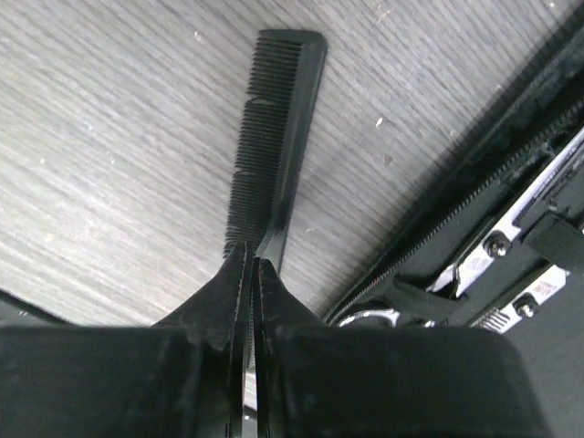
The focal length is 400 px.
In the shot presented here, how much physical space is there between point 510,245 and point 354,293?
6.1cm

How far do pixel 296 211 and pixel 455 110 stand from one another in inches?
2.55

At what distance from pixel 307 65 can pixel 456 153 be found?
61 mm

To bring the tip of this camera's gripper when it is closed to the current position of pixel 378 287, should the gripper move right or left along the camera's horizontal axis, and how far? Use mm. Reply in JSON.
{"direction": "right", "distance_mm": 50}

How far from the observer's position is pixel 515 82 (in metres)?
0.127

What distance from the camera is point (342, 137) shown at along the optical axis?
0.447ft

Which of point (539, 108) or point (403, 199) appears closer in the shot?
point (539, 108)

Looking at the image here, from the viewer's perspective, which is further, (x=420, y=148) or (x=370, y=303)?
(x=370, y=303)

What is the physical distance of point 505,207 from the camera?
0.141 meters

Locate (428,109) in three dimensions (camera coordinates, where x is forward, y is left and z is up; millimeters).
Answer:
(131, -44, 35)

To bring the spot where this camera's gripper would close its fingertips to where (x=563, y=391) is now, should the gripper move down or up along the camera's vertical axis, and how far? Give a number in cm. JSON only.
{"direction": "down", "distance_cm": 7.1}

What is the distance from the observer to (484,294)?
0.170m

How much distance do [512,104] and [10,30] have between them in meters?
0.154

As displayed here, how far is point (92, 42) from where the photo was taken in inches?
4.53

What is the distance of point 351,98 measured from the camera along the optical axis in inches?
5.05

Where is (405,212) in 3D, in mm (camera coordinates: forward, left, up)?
(156, -43, 3)

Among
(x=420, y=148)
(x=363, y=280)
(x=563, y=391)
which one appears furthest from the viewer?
(x=563, y=391)

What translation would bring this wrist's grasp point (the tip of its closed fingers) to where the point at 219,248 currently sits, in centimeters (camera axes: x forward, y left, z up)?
(1.7, 1.6, 0.5)

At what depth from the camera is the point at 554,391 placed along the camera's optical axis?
0.213 metres

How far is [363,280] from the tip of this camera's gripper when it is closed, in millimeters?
49

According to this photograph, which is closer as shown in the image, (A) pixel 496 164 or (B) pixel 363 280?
(A) pixel 496 164

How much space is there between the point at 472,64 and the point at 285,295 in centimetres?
8.9

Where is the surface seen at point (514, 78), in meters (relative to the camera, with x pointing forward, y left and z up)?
(0.126, -0.068, 0.043)

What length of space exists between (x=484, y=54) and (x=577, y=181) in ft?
0.182

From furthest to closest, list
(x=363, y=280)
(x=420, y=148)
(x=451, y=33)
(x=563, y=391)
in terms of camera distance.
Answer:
(x=563, y=391) → (x=363, y=280) → (x=420, y=148) → (x=451, y=33)

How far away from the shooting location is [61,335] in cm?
3.3

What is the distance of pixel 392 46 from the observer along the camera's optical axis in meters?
0.119
